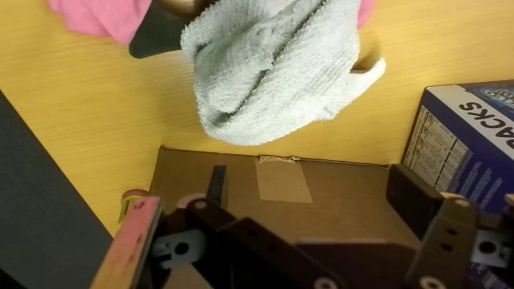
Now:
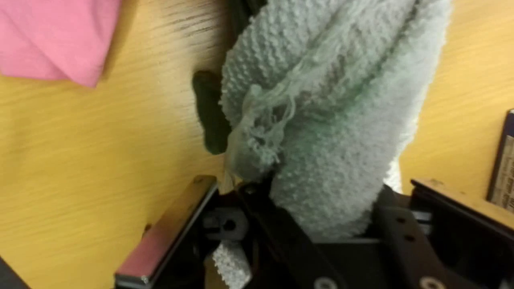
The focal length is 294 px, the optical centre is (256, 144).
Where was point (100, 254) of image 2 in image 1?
[123, 163]
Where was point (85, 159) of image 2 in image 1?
[118, 94]
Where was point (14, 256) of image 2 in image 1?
[61, 159]
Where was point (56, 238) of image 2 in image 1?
[93, 148]
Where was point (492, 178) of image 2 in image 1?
[410, 134]
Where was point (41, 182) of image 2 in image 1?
[85, 107]
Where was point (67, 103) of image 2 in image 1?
[108, 53]
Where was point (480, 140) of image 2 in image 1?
[404, 106]
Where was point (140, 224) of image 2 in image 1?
[156, 144]
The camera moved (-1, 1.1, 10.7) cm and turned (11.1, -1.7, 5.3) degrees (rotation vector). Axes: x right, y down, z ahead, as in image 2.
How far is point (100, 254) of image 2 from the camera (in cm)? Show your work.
In image 1: (123, 163)
Lens distortion: small
With the camera's turn undone = (123, 163) rotated by (-11.1, 1.7, -5.3) degrees = (134, 233)
Shift in x = 134 − 100 = 34 px
Pixels from centre = 134 − 256 = -122 px
Depth = (focal length × move right − pixels from centre × move ahead) / shift = (294 × (-1) − (-122) × 10.7) / 34 = (-294 − (-1305.4)) / 34 = 1011.4 / 34 = 29.7 cm
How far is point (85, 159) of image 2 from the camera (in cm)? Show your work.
In image 1: (118, 94)
Lens distortion: small
With the camera's turn undone = (118, 94) rotated by (-11.1, 1.7, -5.3) degrees = (128, 164)
Shift in x = 128 − 85 = 43 px
Pixels from centre = 128 − 256 = -128 px
Depth = (focal length × move right − pixels from centre × move ahead) / shift = (294 × (-1) − (-128) × 10.7) / 43 = (-294 − (-1369.6)) / 43 = 1075.6 / 43 = 25.0 cm
